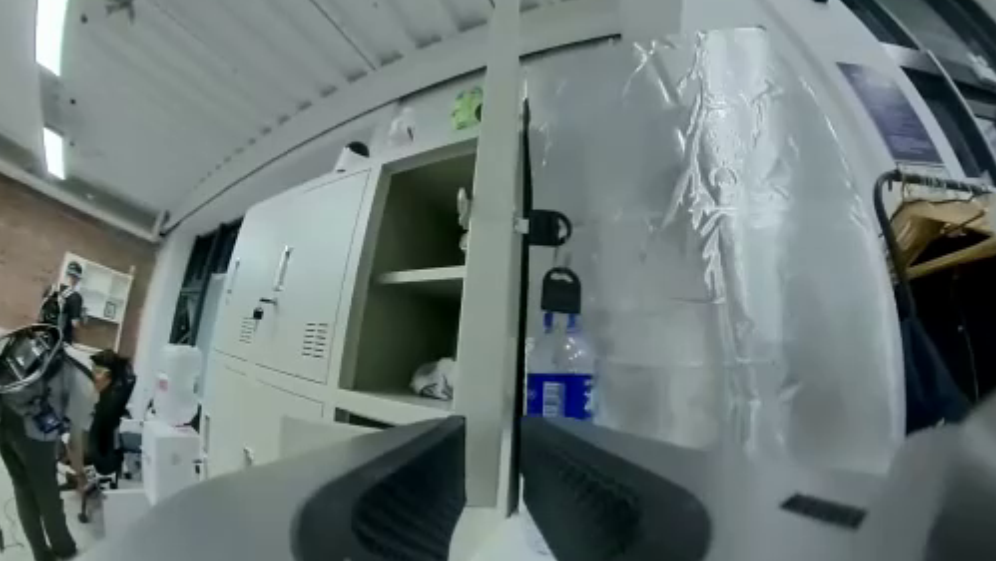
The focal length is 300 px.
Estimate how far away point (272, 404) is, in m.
0.487
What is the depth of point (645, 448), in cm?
7.2
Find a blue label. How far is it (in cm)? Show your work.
Location: (551, 392)
Endpoints: (527, 397), (591, 397)
Apparent span = 591 - 527 = 64 px
True span: about 5.6 cm
Depth = focal length * true span / apparent span = 300 * 5.6 / 64 = 26.2 cm
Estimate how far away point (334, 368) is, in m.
0.448
